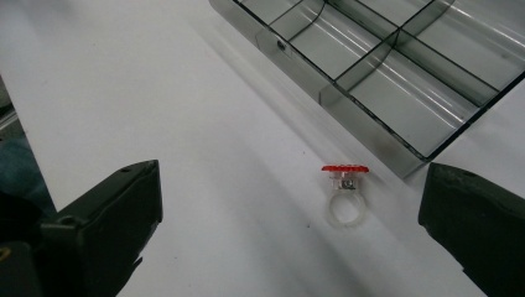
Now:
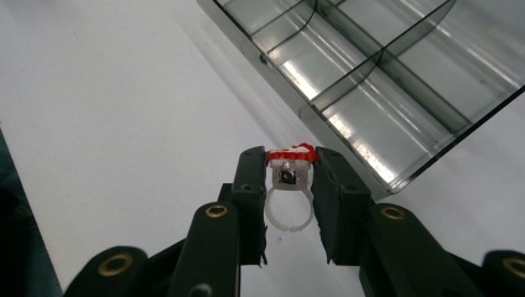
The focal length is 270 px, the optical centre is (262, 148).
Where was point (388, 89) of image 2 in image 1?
[407, 70]
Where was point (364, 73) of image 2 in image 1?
[381, 56]
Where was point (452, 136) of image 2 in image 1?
[479, 110]
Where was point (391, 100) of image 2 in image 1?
[412, 81]
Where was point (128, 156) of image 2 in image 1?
[149, 154]
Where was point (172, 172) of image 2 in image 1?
[194, 167]
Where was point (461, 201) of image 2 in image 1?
[496, 175]
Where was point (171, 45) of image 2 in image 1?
[186, 46]
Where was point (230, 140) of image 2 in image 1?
[251, 132]
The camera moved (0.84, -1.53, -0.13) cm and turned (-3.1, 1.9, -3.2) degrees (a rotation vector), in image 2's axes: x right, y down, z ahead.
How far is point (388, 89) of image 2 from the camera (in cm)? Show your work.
In image 1: (407, 70)
Lens distortion: small
Corrected for the turn = (407, 70) rotated by (3.1, -1.9, 3.2) degrees = (402, 63)
Parallax in y = 63 - 89 = -26 px
Pixels from centre = 63 - 148 = -85 px
Depth = (focal length * move down - pixels from centre * move ahead) / parallax = (270 * (-1.53) - (-85) * (-0.13)) / (-26) = (-413.1 - 11.05) / (-26) = -424.15 / (-26) = 16.3 cm
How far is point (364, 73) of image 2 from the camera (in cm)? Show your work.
In image 1: (381, 56)
Lens distortion: small
Corrected for the turn = (381, 56) rotated by (3.1, -1.9, 3.2) degrees = (378, 47)
Parallax in y = 47 - 73 = -26 px
Pixels from centre = 47 - 148 = -101 px
Depth = (focal length * move down - pixels from centre * move ahead) / parallax = (270 * (-1.53) - (-101) * (-0.13)) / (-26) = (-413.1 - 13.13) / (-26) = -426.23 / (-26) = 16.4 cm
